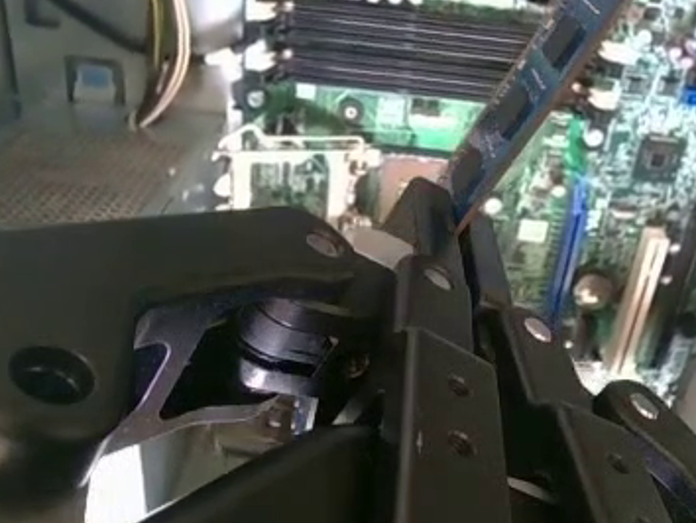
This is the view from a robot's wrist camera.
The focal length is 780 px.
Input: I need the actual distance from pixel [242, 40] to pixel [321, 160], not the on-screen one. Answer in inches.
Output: 2.6 inches
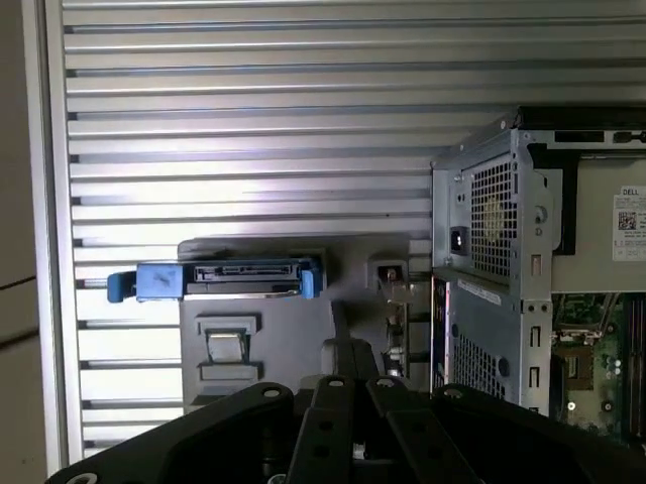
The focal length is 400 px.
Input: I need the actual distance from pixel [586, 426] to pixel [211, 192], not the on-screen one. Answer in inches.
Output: 16.6 inches
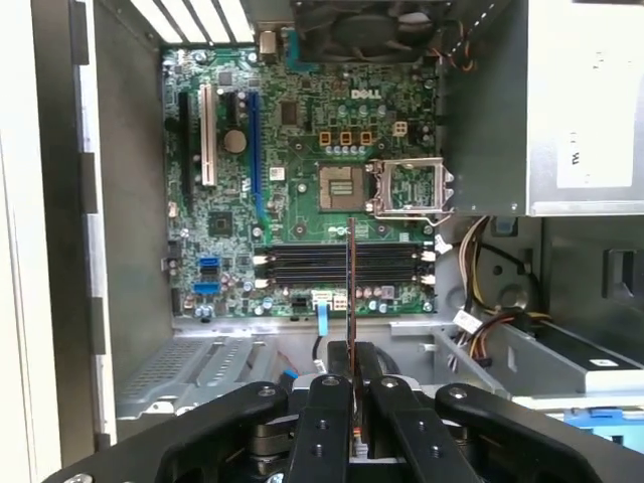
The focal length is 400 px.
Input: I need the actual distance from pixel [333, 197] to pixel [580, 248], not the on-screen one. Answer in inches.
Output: 8.2 inches
